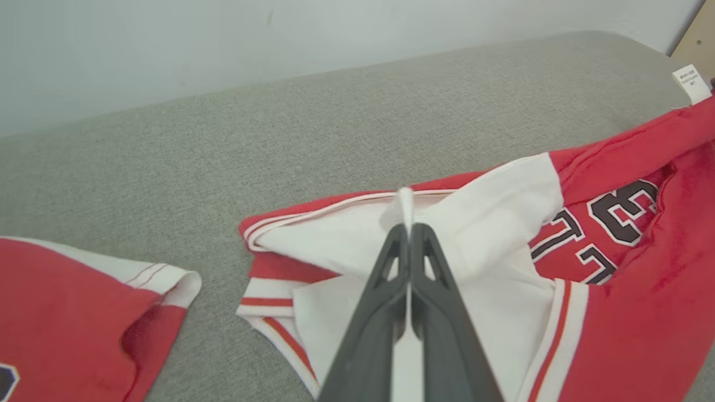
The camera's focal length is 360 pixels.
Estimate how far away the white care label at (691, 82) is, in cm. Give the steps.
Physical span ≈ 3.1 cm
Edge pixels: (681, 68), (703, 99)
Span in the image = sqrt((703 - 681)^2 + (99 - 68)^2) = 38 px
Depth = focal length * physical span / span in the image = 360 * 3.1 / 38 = 29.4 cm
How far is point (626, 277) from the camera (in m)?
0.204
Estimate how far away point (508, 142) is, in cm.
29.3
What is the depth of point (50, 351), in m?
0.133
